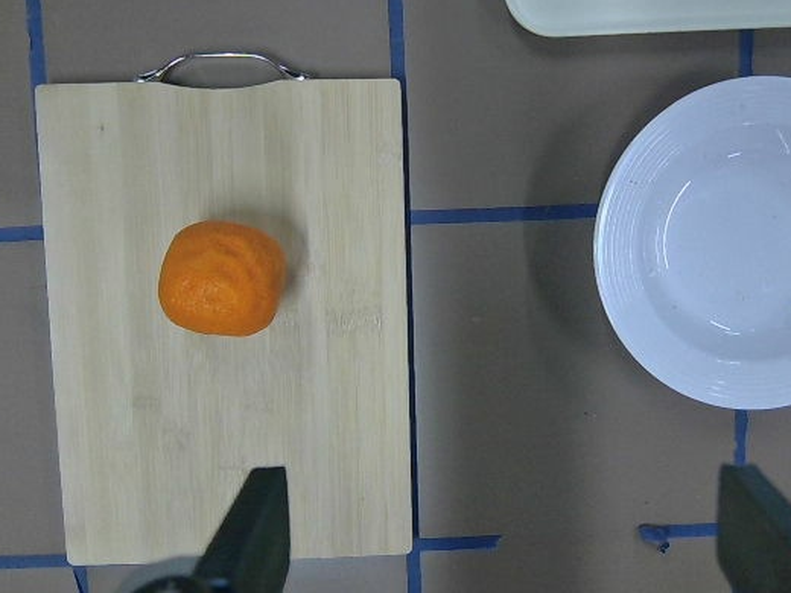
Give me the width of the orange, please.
7.5 cm

